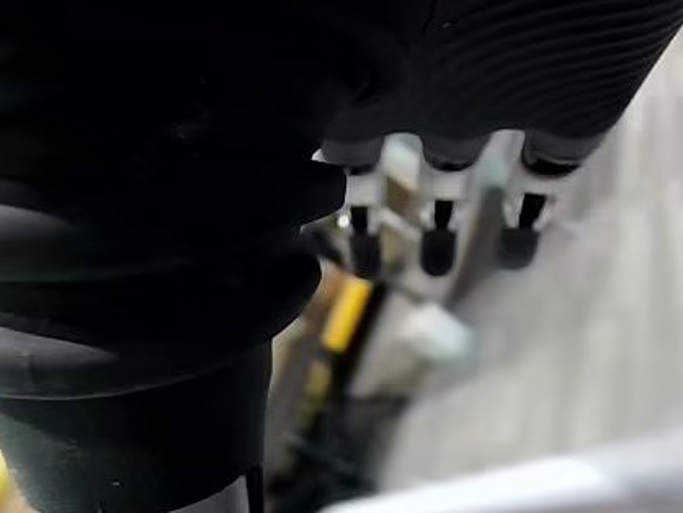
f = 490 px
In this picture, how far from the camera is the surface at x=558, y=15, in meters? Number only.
0.075
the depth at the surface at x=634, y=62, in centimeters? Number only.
8.7
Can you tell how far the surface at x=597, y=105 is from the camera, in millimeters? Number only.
96
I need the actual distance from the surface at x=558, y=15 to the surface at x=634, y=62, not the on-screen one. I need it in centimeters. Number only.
2.2
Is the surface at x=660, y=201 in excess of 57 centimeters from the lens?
Yes.
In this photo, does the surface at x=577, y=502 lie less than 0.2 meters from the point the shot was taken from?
Yes.
